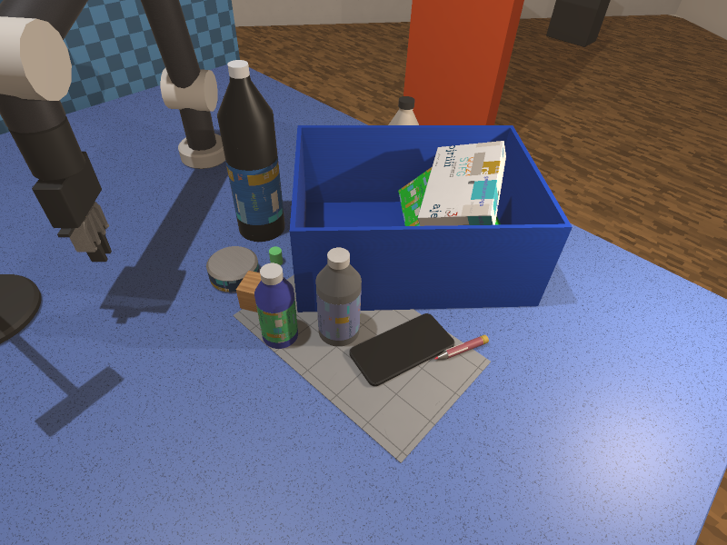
The bottle located at (276, 308) is at a depth of 25.9 inches.
The phone located at (401, 349) is at a depth of 28.3 inches.
Point (215, 431) is at a depth of 24.7 inches.
Point (471, 248) is at a depth of 27.5 inches.
Point (432, 263) is at a depth of 28.2 inches.
Point (317, 212) is at a depth of 37.8 inches.
The camera sees point (358, 350) at a depth of 28.2 inches.
The depth of point (134, 412) is 25.3 inches.
